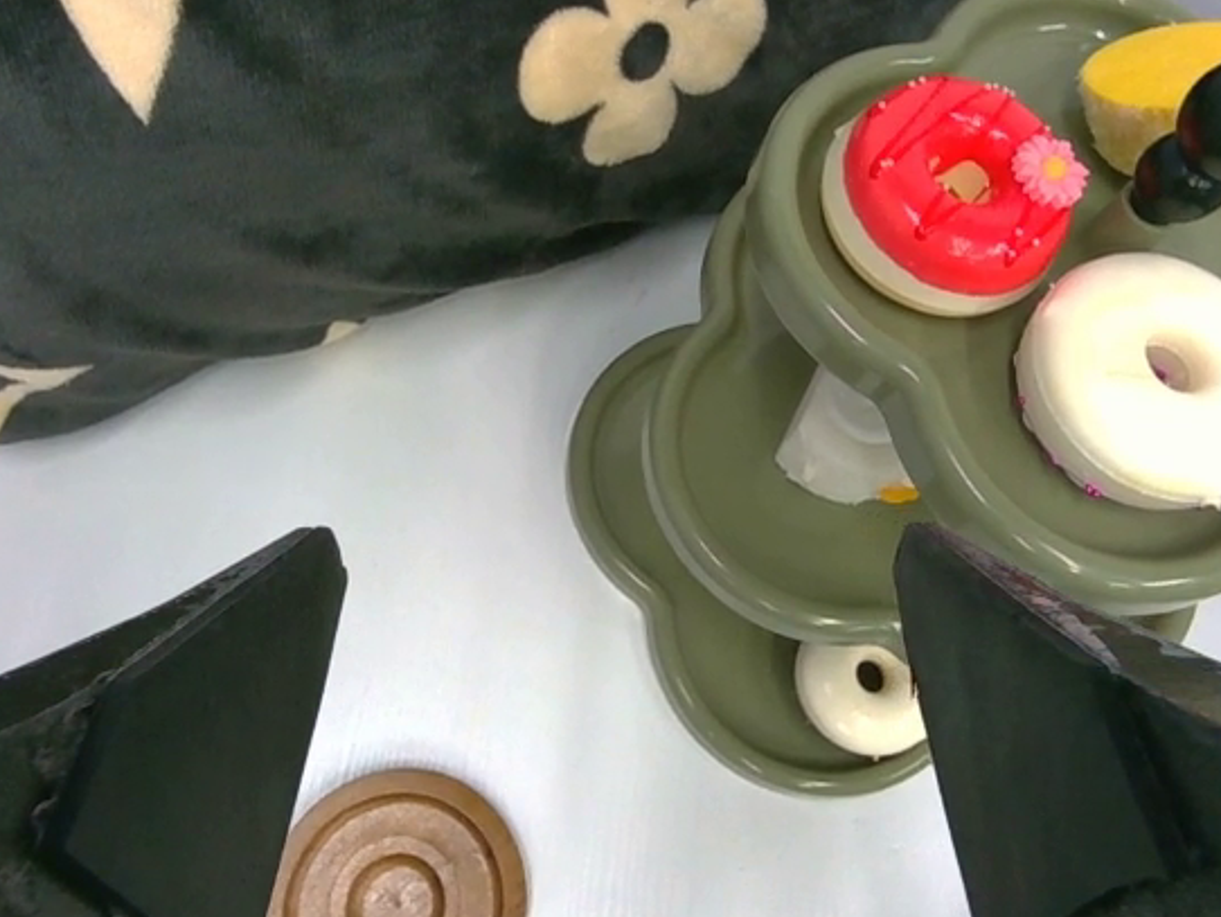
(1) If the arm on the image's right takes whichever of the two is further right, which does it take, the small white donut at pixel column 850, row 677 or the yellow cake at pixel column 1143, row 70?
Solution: the yellow cake
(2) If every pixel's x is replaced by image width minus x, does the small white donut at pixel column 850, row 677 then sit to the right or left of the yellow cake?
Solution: right
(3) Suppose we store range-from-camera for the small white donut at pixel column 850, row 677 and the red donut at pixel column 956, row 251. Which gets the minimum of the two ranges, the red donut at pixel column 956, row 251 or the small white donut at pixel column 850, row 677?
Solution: the red donut
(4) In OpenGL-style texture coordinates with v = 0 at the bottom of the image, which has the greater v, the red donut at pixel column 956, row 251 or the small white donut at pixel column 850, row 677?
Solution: the red donut
